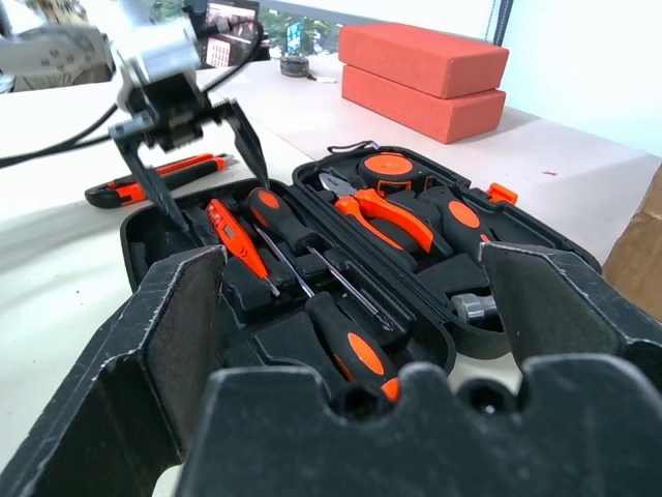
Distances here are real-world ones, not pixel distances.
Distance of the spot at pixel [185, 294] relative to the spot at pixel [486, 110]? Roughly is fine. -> 22 inches
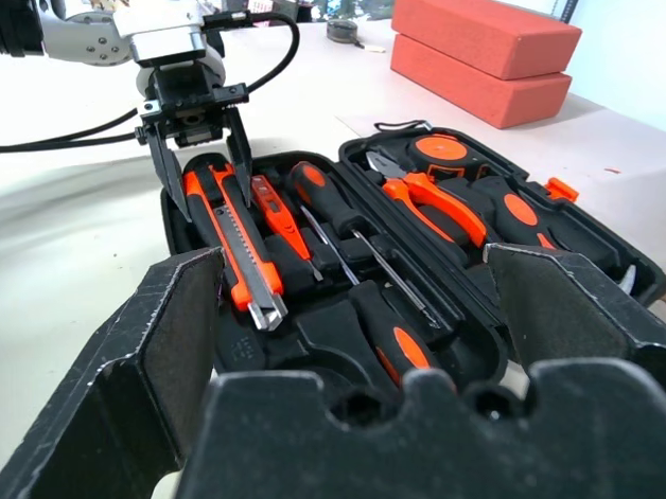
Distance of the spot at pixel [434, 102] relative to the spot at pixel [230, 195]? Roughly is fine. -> 16 inches
